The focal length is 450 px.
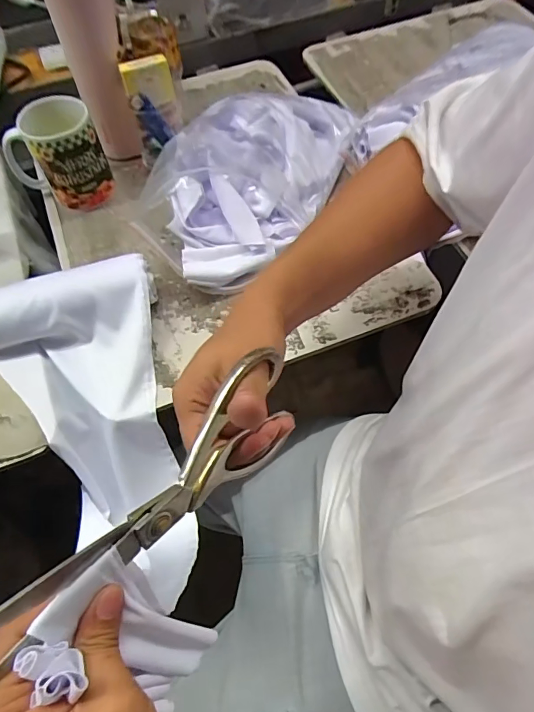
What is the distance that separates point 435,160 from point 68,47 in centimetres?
48.3

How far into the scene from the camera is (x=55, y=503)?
3.750ft

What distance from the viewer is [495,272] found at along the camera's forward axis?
0.946 ft

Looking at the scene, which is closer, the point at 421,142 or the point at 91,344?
the point at 421,142

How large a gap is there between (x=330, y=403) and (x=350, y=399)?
0.065 m

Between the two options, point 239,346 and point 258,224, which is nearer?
point 239,346

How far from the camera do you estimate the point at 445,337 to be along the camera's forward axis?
1.162 feet

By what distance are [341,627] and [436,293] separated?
1.274 ft

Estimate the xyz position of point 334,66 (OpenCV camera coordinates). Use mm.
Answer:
(109, -441, 787)

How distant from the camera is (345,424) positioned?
0.567m

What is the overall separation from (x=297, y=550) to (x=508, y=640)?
0.934 ft

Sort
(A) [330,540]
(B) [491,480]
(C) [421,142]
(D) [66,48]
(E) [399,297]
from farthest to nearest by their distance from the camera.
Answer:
(D) [66,48], (E) [399,297], (A) [330,540], (C) [421,142], (B) [491,480]

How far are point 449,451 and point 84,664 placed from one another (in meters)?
0.240

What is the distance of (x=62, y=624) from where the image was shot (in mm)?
195

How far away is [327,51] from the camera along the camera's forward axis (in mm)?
829

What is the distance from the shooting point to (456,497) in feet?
0.924

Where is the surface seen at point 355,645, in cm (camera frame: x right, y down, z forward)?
(9.2, 30.5, 41.9)

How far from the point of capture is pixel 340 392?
1.337 meters

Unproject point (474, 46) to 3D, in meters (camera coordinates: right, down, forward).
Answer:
(0.283, -0.403, 0.675)

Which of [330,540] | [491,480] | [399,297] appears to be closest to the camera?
[491,480]

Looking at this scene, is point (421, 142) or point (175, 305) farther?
point (175, 305)

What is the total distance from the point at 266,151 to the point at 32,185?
0.326 metres

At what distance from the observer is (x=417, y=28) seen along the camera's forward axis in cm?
85.4
